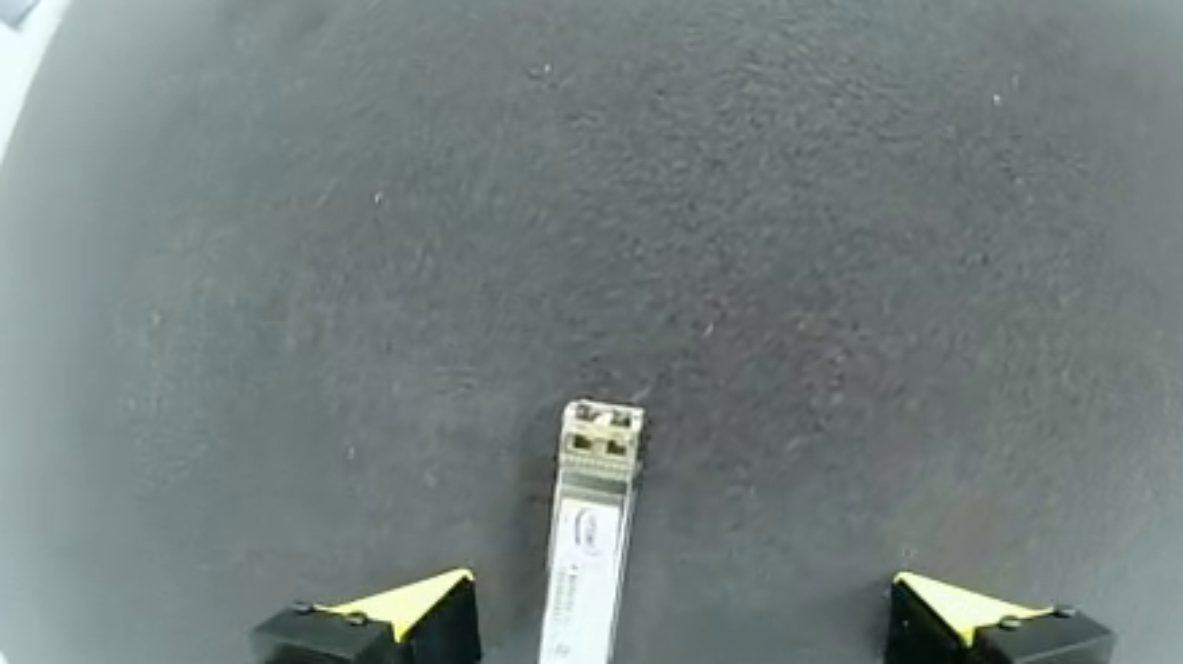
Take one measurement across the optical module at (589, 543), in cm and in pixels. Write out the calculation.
Actual size: about 1.4 cm
Opposite edges: (550, 538), (628, 548)
Apparent size = sqrt((628 - 550)^2 + (548 - 538)^2) = 79 px
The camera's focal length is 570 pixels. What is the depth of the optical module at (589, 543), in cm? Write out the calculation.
Depth = focal length * actual size / apparent size = 570 * 1.4 / 79 = 10.1 cm
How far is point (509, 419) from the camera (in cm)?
10.7
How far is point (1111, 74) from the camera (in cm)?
10.3
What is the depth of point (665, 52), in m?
0.108
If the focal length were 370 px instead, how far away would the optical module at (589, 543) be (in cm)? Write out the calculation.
Depth = focal length * actual size / apparent size = 370 * 1.4 / 79 = 6.6 cm
